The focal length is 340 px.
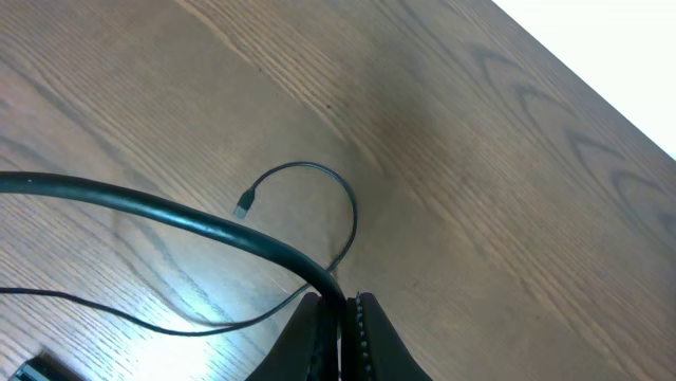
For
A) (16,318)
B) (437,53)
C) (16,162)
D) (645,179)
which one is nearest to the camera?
(16,318)

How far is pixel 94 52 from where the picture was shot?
40.6 cm

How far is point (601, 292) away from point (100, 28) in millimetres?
754

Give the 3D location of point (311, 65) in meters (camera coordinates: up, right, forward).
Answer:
(0.169, -0.039, 0.459)

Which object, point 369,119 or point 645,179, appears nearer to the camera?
point 369,119

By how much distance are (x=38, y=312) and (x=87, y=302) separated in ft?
0.14

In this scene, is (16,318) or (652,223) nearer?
(16,318)

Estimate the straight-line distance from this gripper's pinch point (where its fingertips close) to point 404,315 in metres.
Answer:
0.36

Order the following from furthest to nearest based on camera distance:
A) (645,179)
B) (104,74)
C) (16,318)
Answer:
(645,179), (104,74), (16,318)

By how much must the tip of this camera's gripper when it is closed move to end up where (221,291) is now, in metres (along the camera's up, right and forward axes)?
(-0.080, -0.134, 0.291)

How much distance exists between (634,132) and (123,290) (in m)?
0.77

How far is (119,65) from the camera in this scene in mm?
409

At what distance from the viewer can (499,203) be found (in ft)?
1.57

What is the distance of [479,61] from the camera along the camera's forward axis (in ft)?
1.70

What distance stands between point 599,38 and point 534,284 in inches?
14.49

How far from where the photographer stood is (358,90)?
0.47 meters

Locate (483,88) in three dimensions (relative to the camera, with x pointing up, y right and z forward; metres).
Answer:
(0.153, 0.213, 0.510)

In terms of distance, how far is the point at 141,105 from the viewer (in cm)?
40.5

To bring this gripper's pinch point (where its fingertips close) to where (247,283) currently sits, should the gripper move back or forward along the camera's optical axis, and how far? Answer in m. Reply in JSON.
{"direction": "forward", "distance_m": 0.299}

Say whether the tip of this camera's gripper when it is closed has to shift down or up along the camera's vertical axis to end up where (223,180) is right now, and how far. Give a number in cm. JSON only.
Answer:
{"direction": "up", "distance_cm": 4.6}

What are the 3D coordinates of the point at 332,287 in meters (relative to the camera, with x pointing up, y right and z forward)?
(-0.025, -0.002, 0.088)

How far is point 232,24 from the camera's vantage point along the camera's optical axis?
0.45 m

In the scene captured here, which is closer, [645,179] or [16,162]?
[16,162]

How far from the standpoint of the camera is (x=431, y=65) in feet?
1.64

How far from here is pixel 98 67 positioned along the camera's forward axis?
40.4 centimetres

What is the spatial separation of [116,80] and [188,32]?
106mm

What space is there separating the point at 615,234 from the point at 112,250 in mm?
677
